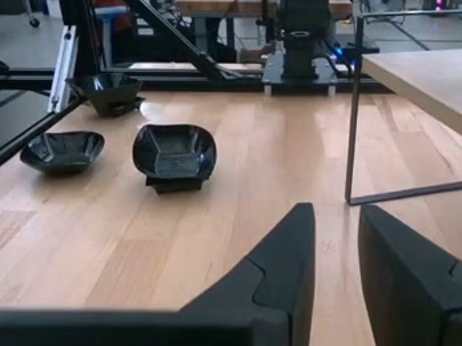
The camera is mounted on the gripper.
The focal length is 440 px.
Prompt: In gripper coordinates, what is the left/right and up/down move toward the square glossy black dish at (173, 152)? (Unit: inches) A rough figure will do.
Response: The gripper should go 6 in left and 5 in down.

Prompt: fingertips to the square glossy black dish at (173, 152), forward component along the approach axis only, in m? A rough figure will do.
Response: It's 0.38 m.

